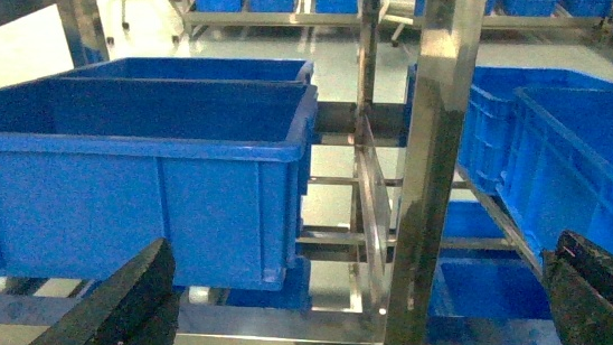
lateral offset of the crate at pixel 79,170 from the gripper fingers? (Unit: millimeters)
Answer:
249 millimetres to the left
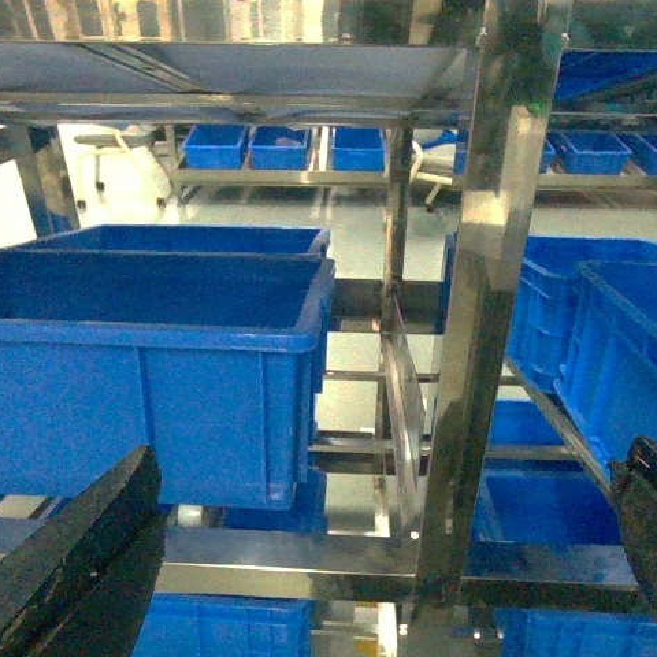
lateral offset of the crate at pixel 44,362 from the gripper fingers? (Unit: millimeters)
Answer:
249 millimetres to the left
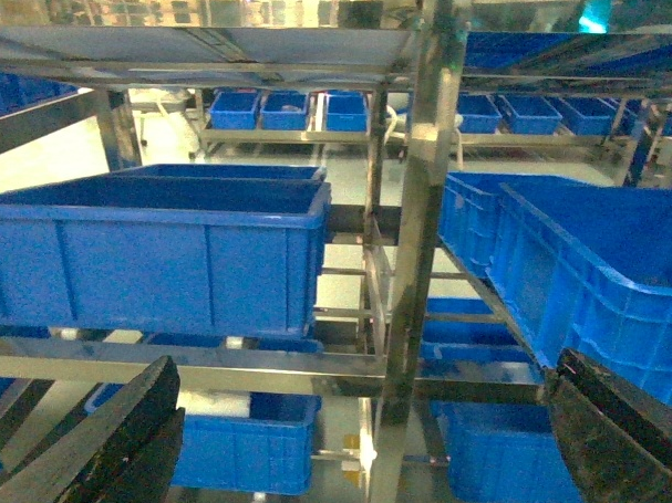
lateral offset of the blue tray at pixel 581,269 from the gripper fingers? (Unit: millimeters)
Answer:
256 millimetres to the right
